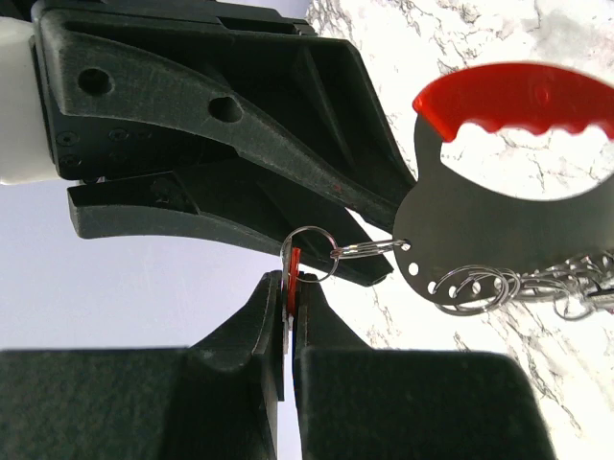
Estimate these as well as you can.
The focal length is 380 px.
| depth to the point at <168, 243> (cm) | 73.6 |
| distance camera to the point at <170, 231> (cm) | 14.8 |
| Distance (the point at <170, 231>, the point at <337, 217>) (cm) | 6.9 |
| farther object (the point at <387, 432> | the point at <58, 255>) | point at <58, 255> |
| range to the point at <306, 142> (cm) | 12.6 |
